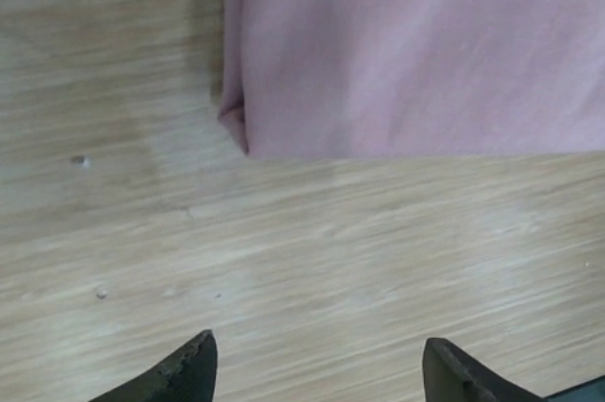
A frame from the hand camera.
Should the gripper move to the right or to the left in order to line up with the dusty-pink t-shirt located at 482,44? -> right
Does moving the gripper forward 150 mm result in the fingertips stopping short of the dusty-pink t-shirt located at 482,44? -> Nope.
